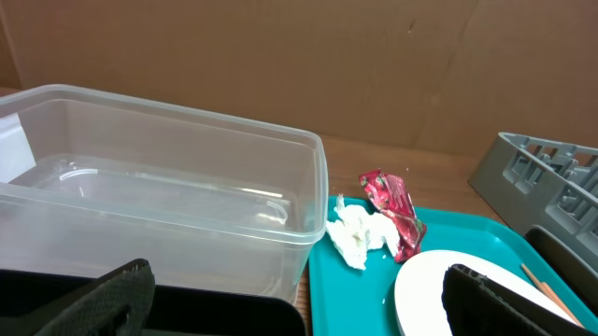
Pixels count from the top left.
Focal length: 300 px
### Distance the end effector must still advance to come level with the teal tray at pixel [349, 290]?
Looks like 14.5 cm.

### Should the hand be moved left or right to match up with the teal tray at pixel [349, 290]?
The answer is right.

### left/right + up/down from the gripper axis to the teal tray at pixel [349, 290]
Go 4.9 cm to the right and 16.7 cm down.

